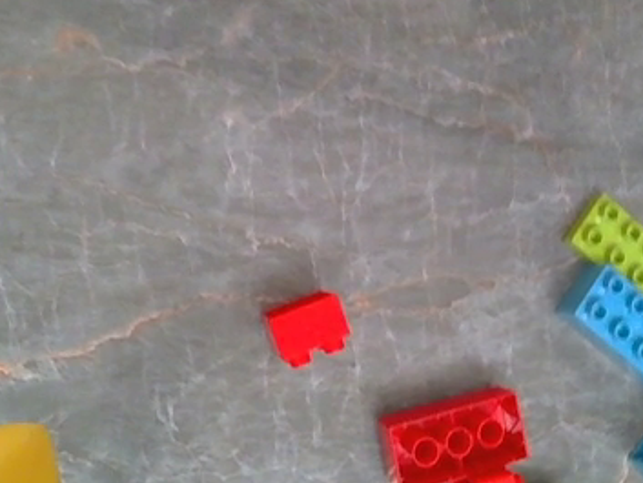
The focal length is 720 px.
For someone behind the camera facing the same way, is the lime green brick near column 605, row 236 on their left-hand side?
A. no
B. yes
A.
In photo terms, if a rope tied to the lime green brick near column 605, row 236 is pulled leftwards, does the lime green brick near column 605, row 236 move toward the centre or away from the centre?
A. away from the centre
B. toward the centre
B.
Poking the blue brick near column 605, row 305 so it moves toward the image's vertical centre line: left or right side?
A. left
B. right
B.
